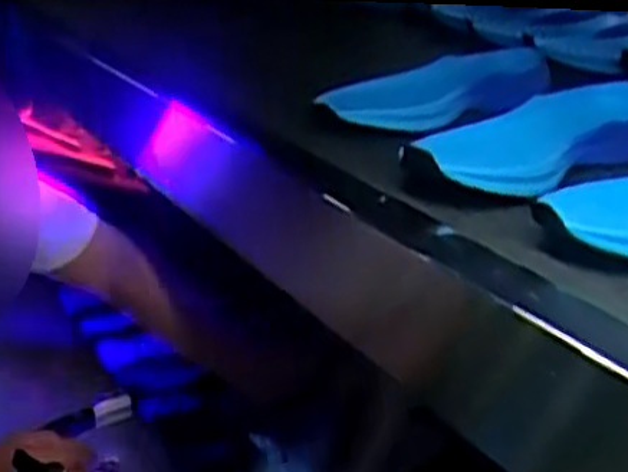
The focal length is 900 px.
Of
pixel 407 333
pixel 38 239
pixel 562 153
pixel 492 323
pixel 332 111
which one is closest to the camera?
pixel 492 323

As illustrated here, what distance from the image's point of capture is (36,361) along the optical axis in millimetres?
1158

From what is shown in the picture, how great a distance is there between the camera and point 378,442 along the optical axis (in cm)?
73.3

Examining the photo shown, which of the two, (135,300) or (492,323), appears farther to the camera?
(135,300)

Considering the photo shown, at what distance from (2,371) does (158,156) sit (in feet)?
1.191

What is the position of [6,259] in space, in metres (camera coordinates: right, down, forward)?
(-0.400, 0.031, 1.154)

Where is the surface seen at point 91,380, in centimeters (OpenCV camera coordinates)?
(-28.0, 18.1, 111.9)

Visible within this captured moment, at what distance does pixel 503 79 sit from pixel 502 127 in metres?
0.143

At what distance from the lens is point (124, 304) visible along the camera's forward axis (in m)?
1.128

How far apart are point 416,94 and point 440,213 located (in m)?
0.184

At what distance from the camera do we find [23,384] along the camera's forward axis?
3.722ft

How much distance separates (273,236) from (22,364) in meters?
0.367

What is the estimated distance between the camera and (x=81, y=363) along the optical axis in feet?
3.794

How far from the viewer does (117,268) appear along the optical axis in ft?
3.325

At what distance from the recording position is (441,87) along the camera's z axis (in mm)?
775

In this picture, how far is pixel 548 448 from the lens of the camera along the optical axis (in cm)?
50.5

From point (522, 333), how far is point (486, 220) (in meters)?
0.093

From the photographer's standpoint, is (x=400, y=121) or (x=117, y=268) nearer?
(x=400, y=121)

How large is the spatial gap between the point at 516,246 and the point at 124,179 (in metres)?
1.144

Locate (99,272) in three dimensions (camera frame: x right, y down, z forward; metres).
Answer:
(-0.247, 0.042, 1.030)

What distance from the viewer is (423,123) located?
2.473ft

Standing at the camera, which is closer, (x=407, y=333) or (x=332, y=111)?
(x=332, y=111)

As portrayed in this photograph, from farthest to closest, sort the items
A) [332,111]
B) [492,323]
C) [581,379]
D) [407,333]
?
[407,333] → [332,111] → [492,323] → [581,379]
